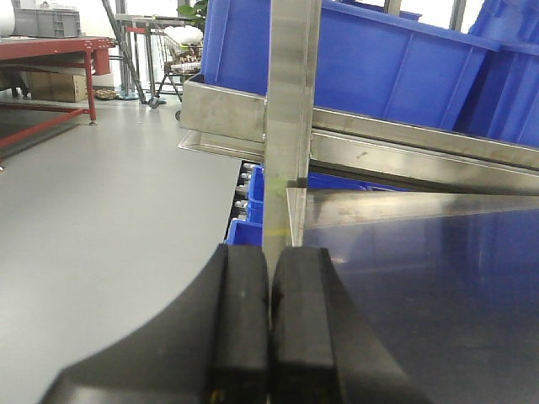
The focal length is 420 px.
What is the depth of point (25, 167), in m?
2.654
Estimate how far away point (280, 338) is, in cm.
8.0
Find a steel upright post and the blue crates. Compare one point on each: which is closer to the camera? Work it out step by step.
Steel upright post: at (290, 101), depth ≈ 54.5 cm
Blue crates: at (379, 59), depth ≈ 66.3 cm
Comparison: 54.5 < 66.3
Answer: steel upright post
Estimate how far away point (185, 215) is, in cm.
207.0
